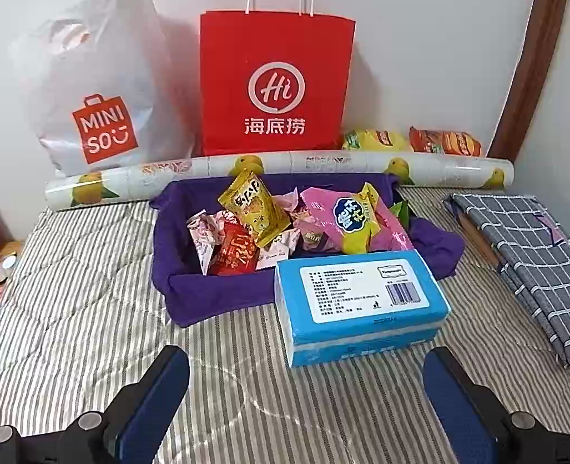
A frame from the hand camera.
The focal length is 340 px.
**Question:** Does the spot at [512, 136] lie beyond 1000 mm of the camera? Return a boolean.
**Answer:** False

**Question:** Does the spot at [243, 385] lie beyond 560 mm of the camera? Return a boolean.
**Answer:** False

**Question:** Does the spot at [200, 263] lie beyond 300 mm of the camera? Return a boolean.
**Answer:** True

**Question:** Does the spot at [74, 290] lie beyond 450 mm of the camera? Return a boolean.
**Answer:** False

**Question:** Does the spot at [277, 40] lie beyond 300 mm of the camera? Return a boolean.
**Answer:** True

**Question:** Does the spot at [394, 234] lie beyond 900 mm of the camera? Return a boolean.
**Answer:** False

